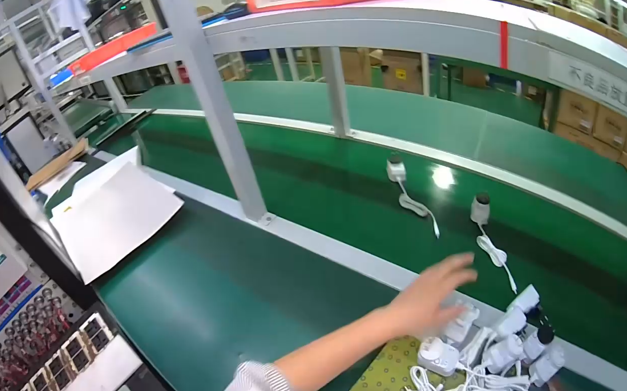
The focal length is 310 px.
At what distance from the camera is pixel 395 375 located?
17.07 inches

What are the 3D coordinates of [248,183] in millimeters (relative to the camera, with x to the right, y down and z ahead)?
(-148, -28, 696)

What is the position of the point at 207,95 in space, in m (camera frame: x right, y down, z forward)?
(-0.194, -0.196, 0.547)

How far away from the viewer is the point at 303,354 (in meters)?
0.381

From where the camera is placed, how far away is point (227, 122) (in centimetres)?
58.9

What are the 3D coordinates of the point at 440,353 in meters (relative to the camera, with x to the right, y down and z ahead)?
(0.210, 0.233, 0.409)

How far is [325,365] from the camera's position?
1.226 ft

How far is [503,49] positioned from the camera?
10.53 inches

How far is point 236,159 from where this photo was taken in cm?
65.0

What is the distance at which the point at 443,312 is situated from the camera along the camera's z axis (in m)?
0.461

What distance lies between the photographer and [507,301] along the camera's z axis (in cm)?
50.7

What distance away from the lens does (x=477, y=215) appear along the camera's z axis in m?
0.685
